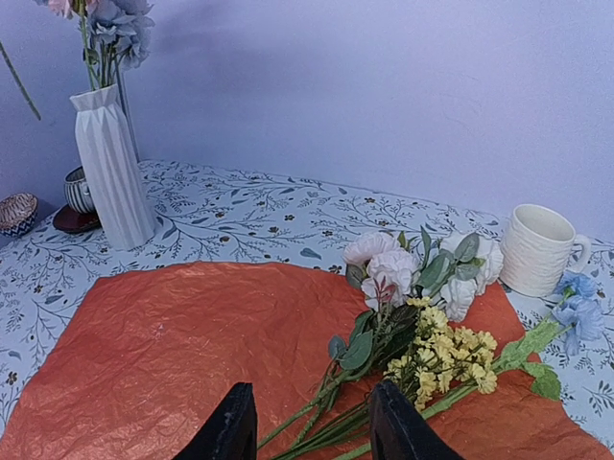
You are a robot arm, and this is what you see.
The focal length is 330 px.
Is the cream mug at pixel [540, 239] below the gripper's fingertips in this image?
no
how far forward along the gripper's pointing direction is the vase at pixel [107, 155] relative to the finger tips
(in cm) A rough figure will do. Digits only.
31
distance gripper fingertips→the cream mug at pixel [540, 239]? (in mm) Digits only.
337
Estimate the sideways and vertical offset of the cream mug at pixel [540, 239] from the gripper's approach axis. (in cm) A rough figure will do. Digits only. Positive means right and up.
(26, -5)
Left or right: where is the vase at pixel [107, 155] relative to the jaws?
left
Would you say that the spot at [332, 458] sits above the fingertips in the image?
no
